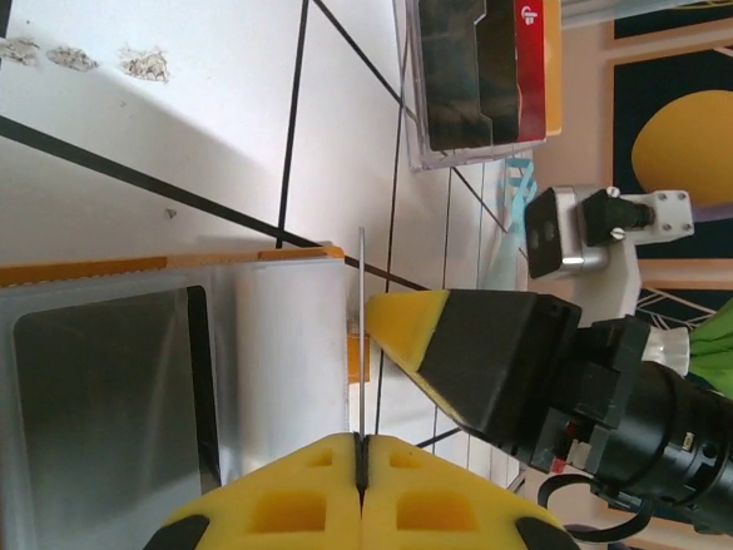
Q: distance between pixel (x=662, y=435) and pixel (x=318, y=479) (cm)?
18
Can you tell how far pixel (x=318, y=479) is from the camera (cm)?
7
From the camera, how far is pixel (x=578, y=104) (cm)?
79
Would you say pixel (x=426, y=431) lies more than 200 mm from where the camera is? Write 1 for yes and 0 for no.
1
